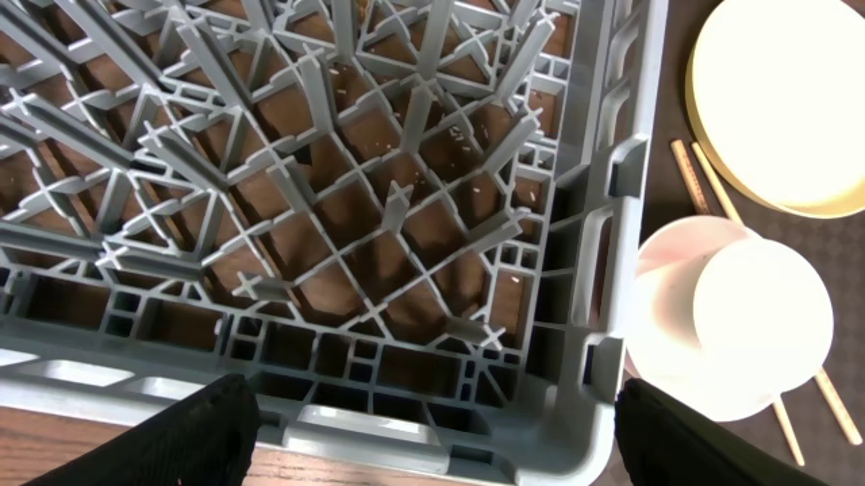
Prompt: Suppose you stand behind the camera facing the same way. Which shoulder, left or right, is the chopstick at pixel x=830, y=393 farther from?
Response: left

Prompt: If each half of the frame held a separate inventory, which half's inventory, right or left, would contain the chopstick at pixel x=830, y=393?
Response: right

